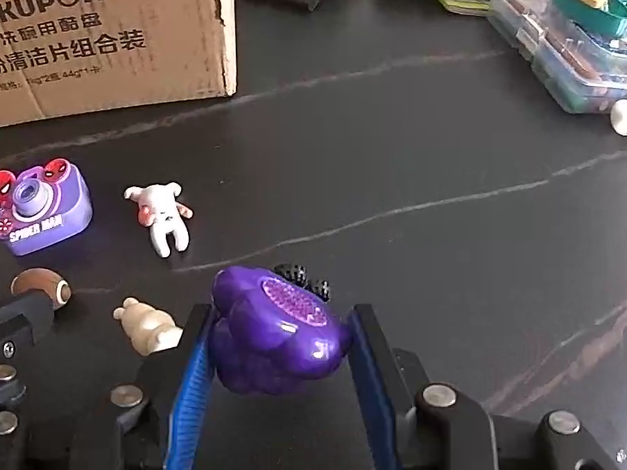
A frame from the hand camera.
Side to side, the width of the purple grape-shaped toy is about 3.5 cm.
